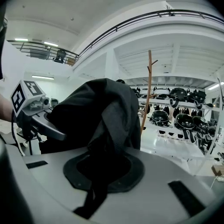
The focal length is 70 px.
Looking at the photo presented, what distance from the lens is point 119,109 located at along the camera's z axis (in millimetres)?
100

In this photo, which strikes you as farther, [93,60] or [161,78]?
[93,60]

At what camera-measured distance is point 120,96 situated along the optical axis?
104mm

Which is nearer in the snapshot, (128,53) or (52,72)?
(128,53)

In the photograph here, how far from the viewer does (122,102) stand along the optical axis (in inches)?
4.03

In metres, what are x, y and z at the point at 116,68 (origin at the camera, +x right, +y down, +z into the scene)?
(0.113, -1.063, 1.420)

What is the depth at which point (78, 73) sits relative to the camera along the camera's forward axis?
2683 mm

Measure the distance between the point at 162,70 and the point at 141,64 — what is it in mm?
1017

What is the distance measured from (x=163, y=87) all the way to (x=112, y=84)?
1.819m

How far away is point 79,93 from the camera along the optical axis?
0.363 feet

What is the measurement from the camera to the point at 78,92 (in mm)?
113

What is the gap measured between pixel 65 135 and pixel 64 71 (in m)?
4.200

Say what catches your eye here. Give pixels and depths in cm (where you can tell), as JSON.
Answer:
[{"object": "backpack", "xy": [99, 118]}, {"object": "coat rack", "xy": [149, 78], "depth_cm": 66.4}]

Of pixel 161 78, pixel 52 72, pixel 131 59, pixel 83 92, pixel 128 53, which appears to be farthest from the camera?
pixel 52 72

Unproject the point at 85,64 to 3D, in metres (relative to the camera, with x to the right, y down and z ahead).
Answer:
(-0.972, -1.804, 2.027)

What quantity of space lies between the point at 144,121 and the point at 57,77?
4945 mm

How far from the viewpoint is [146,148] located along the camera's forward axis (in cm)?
106.5

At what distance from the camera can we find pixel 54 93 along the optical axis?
10.247ft
